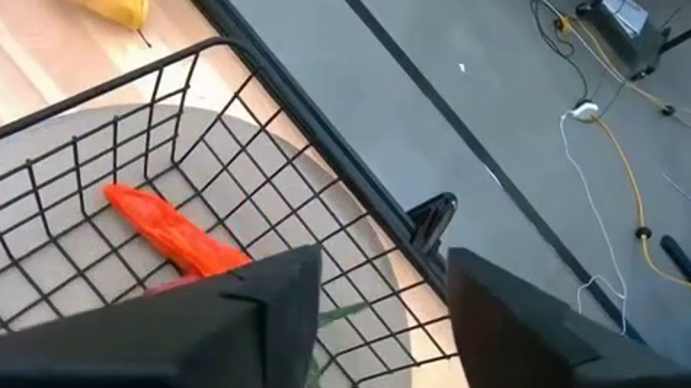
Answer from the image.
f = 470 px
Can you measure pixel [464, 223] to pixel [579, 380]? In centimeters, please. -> 175.6 cm
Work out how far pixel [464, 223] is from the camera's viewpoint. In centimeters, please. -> 177.0 cm
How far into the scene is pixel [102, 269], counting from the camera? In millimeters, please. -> 316 mm
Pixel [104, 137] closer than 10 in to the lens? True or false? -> false
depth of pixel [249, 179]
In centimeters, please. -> 39.7 cm
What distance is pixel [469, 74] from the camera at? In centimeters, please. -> 212.4 cm
